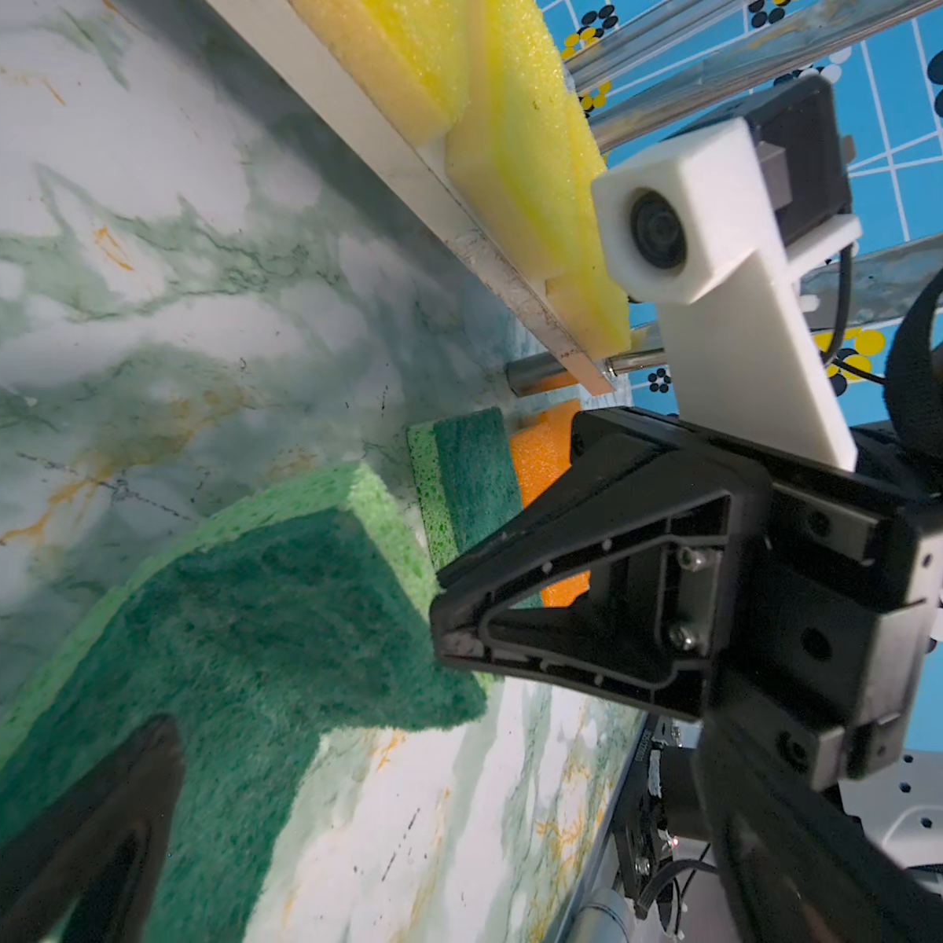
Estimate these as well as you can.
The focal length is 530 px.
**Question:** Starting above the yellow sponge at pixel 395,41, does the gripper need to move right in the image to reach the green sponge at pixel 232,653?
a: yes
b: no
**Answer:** b

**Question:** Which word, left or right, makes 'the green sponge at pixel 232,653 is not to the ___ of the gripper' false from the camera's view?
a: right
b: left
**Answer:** b

